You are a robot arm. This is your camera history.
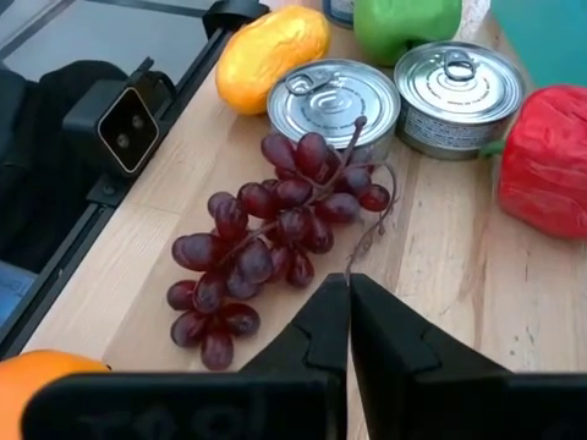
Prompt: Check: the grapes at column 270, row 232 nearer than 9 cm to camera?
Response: No

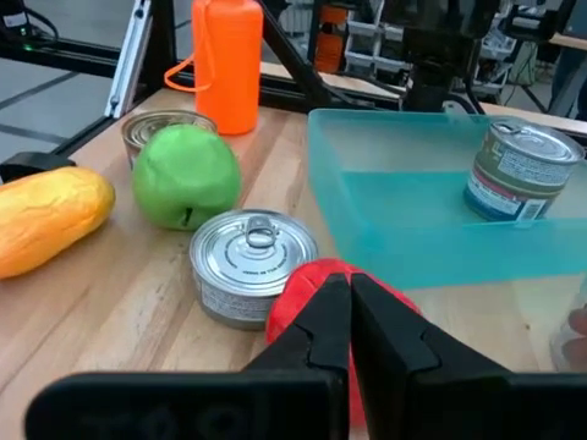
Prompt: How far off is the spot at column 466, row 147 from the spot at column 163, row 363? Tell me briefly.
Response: Close to 37.3 cm.

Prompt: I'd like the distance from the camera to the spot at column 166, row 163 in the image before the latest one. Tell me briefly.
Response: 27.7 cm.

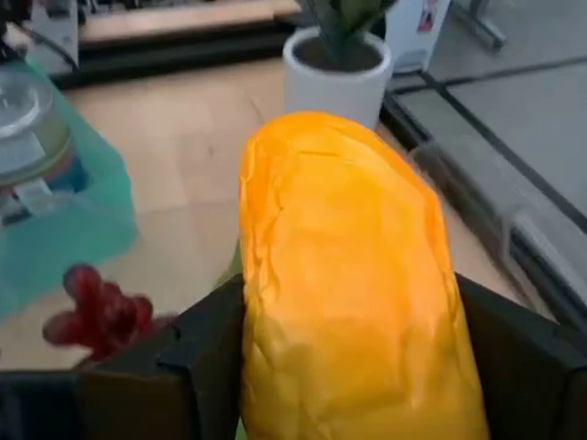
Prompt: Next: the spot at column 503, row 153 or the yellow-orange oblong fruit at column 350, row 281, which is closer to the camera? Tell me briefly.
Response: the yellow-orange oblong fruit at column 350, row 281

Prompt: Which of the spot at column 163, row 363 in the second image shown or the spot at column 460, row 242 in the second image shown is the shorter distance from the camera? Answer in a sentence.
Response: That's the spot at column 163, row 363 in the second image shown.

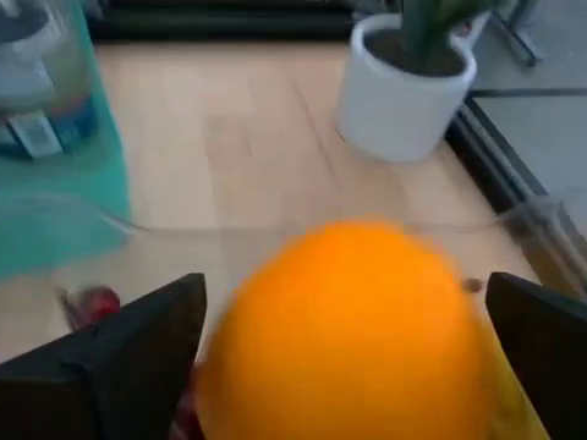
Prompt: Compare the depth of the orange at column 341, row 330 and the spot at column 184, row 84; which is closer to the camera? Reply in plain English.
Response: The orange at column 341, row 330, by the look of it.

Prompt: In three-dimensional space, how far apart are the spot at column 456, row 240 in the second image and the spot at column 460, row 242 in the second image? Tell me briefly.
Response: About 0.4 cm apart.

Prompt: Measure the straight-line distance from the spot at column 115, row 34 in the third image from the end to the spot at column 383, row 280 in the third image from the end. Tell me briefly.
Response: Straight line: 354.1 cm.

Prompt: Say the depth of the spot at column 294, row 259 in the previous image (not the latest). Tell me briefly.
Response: Roughly 8.2 cm.

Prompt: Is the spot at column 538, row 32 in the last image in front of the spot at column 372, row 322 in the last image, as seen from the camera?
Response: No

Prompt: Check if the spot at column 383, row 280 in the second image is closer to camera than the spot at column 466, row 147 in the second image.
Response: Yes

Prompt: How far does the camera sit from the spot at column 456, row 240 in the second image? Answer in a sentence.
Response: Its depth is about 26.9 cm.

